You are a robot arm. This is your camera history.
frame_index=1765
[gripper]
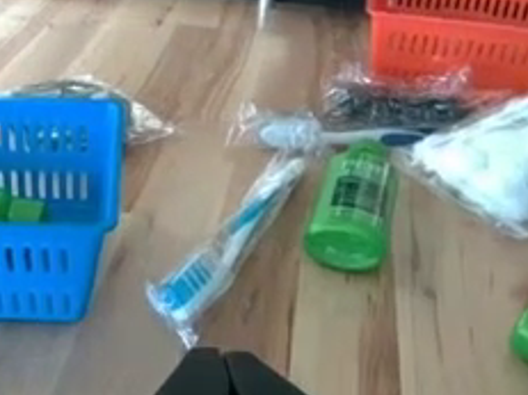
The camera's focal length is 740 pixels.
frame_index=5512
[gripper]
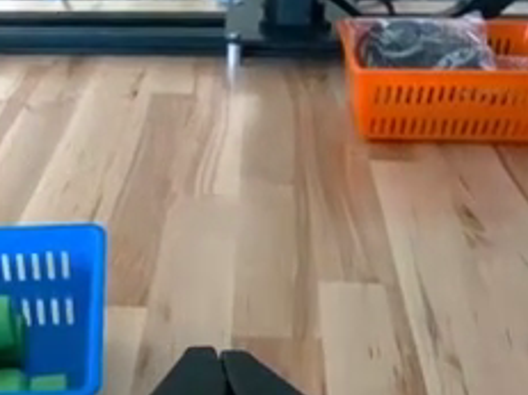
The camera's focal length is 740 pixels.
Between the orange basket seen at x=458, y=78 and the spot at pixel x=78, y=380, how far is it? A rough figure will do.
13 in
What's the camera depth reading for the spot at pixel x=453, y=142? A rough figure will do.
22 in
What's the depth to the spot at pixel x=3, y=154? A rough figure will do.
21 in
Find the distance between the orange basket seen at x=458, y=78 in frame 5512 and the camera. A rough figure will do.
21 in
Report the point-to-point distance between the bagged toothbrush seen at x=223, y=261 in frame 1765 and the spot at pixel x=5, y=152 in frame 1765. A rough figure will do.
5 in
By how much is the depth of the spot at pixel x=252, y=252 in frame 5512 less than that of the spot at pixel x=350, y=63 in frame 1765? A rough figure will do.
7 in
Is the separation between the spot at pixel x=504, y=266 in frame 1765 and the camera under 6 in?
No
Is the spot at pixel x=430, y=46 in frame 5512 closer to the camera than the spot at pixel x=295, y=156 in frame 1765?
No
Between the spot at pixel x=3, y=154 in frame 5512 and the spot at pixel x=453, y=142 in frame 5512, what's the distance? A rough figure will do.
13 in
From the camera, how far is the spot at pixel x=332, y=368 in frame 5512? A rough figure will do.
14 in
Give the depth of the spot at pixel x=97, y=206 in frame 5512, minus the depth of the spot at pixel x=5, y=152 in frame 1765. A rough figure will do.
4 in
